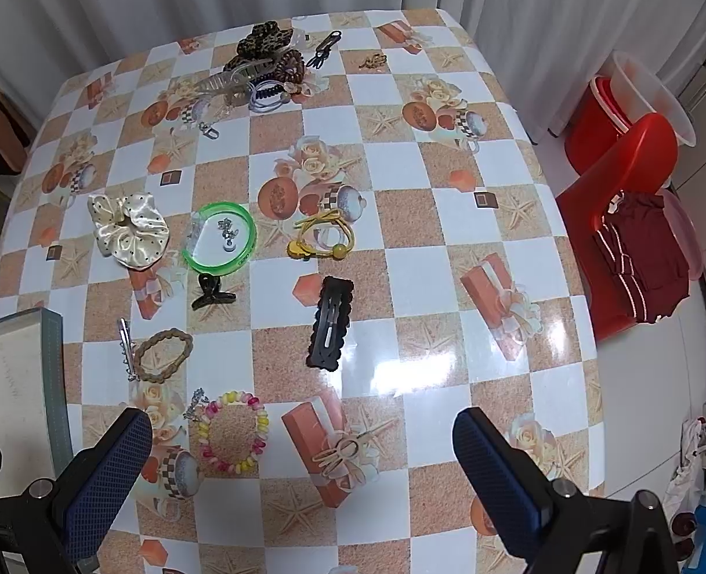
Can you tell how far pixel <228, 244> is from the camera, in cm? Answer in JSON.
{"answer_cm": 33.2}
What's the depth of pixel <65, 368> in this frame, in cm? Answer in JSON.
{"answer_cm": 28.1}
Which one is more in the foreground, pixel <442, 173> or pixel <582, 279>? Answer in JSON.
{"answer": "pixel <442, 173>"}
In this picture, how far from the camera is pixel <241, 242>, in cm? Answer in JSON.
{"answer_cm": 33.5}
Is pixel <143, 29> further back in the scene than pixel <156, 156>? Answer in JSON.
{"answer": true}
